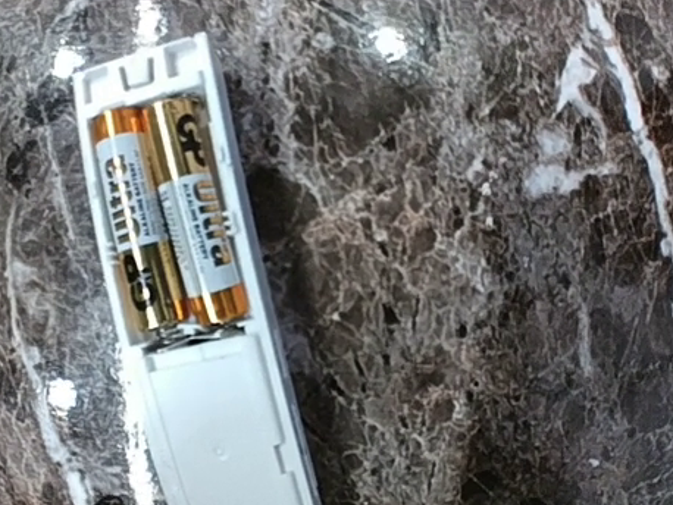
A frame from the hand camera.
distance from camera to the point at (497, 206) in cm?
11.4 cm
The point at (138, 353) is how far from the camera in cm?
8.9 cm
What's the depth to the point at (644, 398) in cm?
11.5 cm
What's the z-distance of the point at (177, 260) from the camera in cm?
9.0 cm
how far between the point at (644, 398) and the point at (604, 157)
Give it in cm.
6.5 cm
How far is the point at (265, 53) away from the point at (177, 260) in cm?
5.5 cm
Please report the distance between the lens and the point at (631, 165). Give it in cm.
11.5 cm
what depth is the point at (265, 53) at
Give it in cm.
11.2 cm
